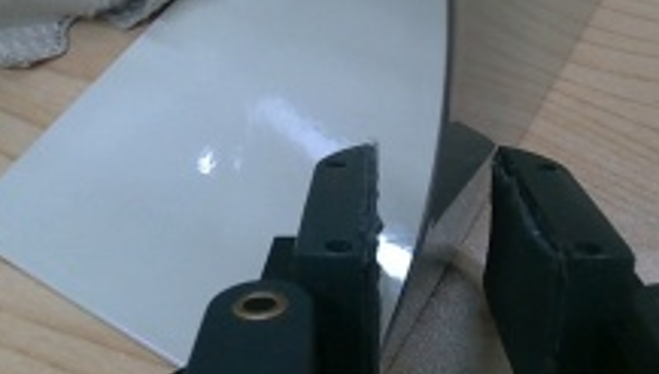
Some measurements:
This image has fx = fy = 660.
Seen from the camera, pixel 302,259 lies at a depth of 7.2 cm.
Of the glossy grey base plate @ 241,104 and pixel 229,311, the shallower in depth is pixel 229,311.
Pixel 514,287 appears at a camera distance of 8.4 cm.
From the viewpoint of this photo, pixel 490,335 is 10.8 cm away.
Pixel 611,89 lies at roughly 13.2 cm from the camera.
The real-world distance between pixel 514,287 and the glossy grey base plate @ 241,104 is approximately 7.6 cm.
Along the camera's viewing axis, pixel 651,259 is 11.2 cm out.
